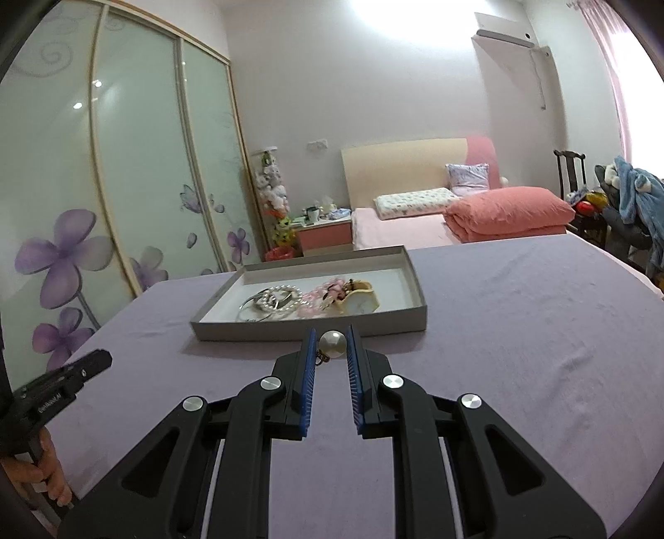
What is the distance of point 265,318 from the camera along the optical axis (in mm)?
362

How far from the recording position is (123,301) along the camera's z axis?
789 millimetres

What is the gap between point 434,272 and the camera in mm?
408

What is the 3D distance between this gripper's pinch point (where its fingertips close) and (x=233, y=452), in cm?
8.8

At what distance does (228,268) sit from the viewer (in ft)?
5.644

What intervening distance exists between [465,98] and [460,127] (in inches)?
12.68

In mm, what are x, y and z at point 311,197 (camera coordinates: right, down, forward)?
(-188, -667, 2330)

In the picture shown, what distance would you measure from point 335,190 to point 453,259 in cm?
198.8

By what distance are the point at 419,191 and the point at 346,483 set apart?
2.306 meters

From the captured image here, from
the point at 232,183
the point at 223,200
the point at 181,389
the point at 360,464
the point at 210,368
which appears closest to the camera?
the point at 360,464

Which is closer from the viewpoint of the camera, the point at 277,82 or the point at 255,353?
the point at 255,353

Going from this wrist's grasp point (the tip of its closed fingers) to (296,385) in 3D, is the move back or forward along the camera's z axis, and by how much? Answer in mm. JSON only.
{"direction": "back", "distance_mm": 53}

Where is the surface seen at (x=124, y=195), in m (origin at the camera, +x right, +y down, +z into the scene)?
(-0.955, -0.341, 0.858)

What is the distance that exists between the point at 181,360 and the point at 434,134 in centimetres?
244.9

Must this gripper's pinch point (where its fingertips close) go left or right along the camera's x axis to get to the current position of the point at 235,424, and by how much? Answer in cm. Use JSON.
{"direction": "left", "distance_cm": 2.6}

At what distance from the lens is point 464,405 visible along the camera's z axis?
0.196 feet

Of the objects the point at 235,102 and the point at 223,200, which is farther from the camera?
the point at 235,102

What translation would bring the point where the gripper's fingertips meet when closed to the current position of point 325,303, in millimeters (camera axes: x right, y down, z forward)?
(-9, 9, 210)

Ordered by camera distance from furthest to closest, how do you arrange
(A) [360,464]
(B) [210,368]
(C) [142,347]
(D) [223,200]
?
(D) [223,200] > (C) [142,347] > (B) [210,368] > (A) [360,464]

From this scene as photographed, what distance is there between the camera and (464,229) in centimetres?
129.1

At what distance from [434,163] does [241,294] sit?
2151 millimetres

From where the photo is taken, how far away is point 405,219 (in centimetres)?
177.2

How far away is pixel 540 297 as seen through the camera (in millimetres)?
271

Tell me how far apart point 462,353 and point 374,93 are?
236.4cm

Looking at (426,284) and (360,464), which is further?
(426,284)

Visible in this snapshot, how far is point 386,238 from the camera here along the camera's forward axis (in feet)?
4.956

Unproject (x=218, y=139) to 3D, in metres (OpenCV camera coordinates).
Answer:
(-0.909, -1.044, 1.725)
